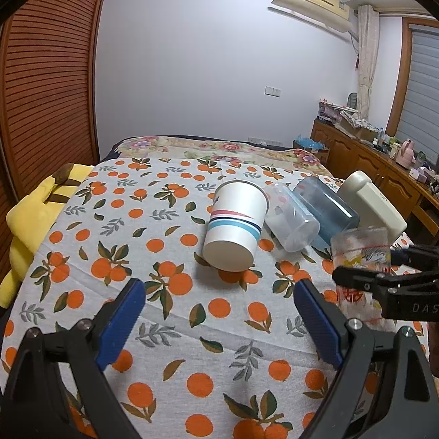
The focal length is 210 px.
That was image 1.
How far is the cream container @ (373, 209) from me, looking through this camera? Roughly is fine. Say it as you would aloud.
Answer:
Twenty-seven centimetres.
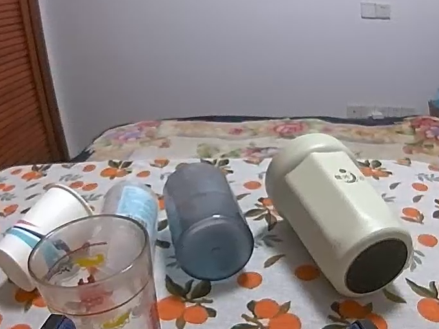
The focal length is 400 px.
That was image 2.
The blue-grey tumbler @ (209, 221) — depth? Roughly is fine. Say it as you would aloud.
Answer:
Thirty centimetres.
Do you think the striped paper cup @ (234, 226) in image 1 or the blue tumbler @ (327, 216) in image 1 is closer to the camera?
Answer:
The striped paper cup.
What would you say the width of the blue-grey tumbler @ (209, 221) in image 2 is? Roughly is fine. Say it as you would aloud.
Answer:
Six centimetres.
